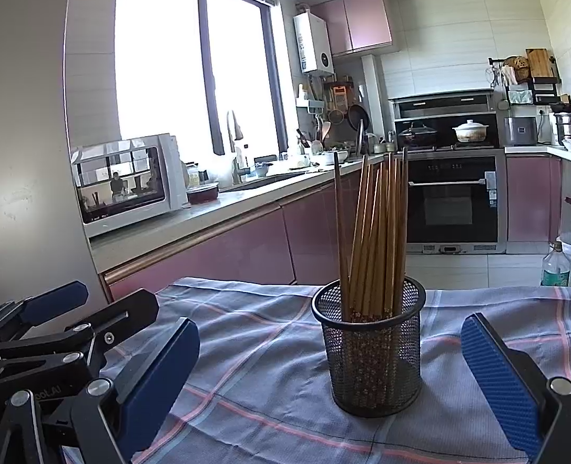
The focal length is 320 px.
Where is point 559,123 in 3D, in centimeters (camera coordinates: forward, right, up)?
(138.9, 168.5, 69.2)

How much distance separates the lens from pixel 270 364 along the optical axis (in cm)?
33.0

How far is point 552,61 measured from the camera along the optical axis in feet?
5.595

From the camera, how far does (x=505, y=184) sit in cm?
185.7

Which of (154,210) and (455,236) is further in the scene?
(455,236)

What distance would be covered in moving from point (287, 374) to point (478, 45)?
9.707ft

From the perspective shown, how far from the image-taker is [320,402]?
0.262 m

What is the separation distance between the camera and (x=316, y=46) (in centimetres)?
236.8

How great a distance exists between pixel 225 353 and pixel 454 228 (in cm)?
227.4

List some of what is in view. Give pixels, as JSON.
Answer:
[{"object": "blown-out window", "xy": [192, 61]}]

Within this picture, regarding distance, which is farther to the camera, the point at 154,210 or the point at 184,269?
the point at 154,210

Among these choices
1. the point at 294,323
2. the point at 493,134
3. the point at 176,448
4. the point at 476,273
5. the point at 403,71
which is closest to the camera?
the point at 176,448

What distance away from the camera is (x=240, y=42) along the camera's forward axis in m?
2.059

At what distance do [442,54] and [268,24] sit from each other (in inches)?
59.76

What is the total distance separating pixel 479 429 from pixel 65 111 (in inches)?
28.96

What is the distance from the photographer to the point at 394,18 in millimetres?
2375

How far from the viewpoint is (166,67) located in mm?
1523

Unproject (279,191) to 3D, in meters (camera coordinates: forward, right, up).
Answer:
(1.207, -0.022, 0.152)
